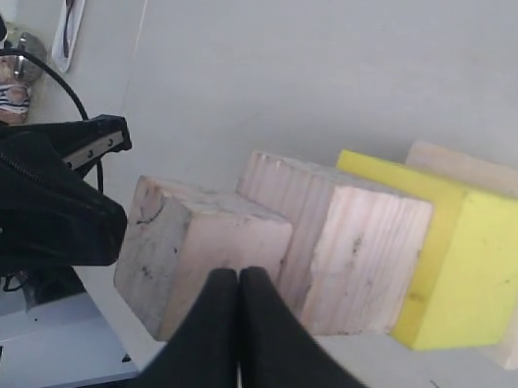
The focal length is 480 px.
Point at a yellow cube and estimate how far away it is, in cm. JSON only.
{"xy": [484, 233], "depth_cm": 17.2}
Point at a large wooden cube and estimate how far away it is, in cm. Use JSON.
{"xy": [189, 230], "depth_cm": 13.5}
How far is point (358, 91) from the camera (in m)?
0.394
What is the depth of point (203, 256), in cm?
13.9
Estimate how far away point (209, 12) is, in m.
0.614
